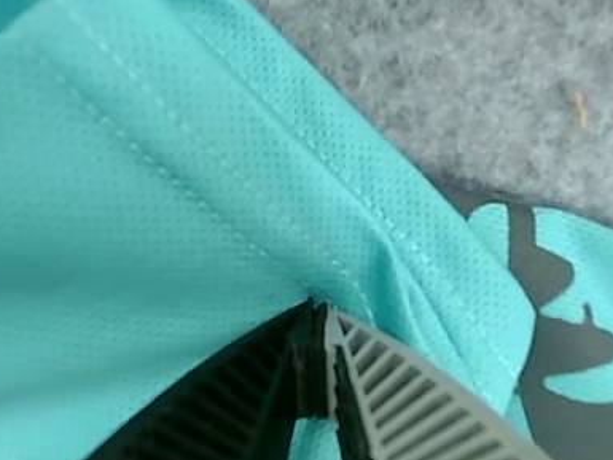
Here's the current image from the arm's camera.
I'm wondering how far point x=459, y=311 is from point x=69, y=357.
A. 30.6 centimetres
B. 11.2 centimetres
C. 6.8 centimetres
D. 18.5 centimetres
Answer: C
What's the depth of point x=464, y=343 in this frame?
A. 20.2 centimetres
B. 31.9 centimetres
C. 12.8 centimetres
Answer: C
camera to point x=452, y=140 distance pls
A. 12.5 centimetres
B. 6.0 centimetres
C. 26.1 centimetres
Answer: A
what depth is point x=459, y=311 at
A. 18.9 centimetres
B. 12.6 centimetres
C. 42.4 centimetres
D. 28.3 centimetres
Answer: B
